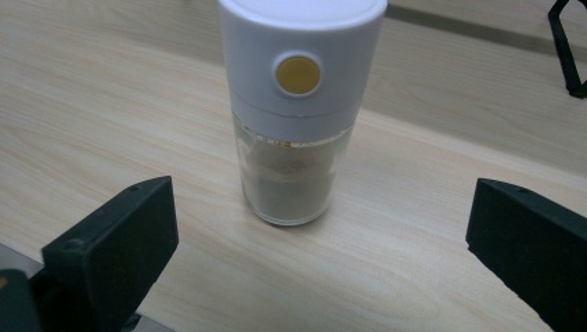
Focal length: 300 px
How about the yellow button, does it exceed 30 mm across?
No
